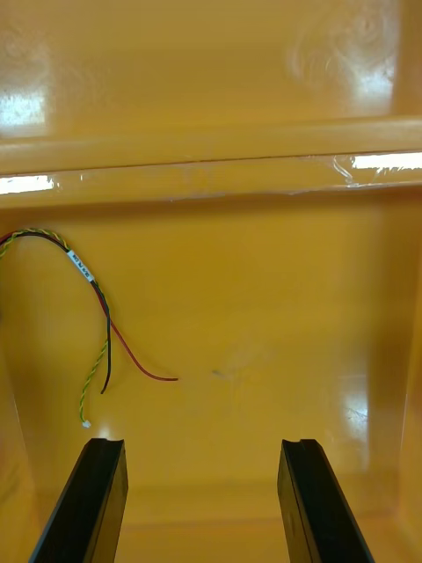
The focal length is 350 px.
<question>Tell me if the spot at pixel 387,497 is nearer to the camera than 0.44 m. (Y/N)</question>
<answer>Y</answer>
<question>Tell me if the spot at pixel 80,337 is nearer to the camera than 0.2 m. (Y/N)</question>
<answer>N</answer>
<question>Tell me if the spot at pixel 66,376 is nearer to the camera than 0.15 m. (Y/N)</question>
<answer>N</answer>
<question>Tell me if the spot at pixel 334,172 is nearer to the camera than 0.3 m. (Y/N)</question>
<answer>Y</answer>
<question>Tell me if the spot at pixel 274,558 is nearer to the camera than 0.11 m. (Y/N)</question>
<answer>N</answer>
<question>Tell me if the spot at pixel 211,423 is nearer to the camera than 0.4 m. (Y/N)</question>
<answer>Y</answer>
